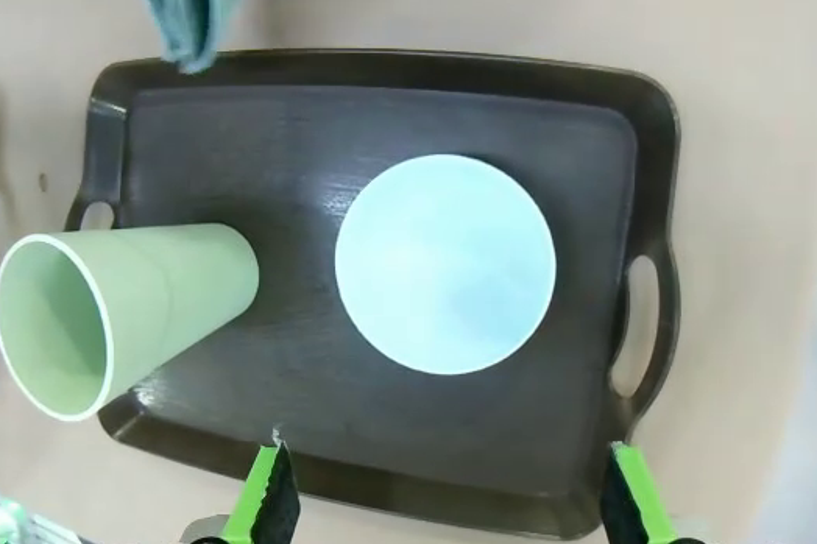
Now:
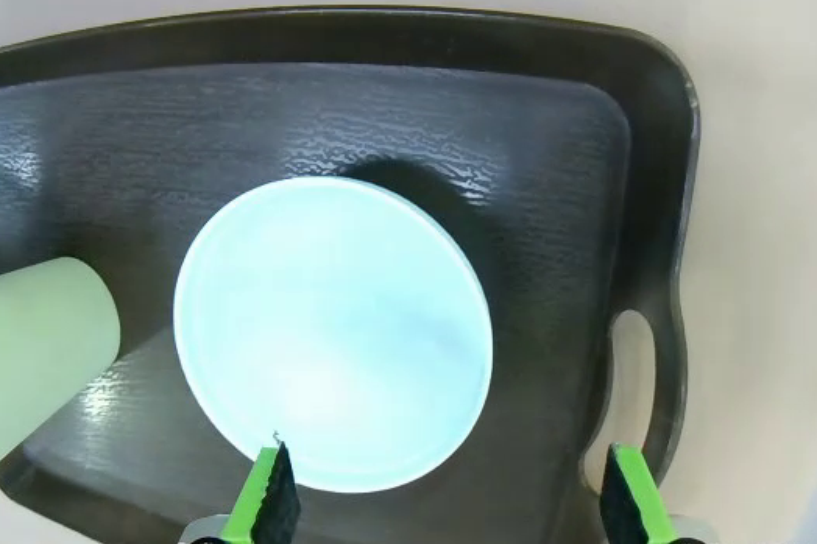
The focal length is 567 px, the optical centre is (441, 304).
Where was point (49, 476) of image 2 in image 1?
[154, 420]
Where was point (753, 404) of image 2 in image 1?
[733, 333]
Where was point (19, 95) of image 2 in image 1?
[173, 97]
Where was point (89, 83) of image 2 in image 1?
[243, 92]
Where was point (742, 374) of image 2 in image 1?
[722, 310]
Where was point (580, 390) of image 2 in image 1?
[607, 319]
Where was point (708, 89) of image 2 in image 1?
[687, 110]
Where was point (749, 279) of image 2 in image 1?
[721, 239]
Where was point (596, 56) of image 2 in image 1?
[613, 89]
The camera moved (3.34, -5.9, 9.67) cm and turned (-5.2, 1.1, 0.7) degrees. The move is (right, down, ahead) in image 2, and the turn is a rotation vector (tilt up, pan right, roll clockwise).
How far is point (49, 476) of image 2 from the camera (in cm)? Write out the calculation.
Match in image 1: (154, 420)
Lens distortion: too large to triangulate
Estimated depth ≈ 30.9 cm
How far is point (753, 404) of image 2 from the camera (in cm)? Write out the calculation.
Match in image 1: (733, 333)
Lens distortion: too large to triangulate
Estimated depth ≈ 22.9 cm
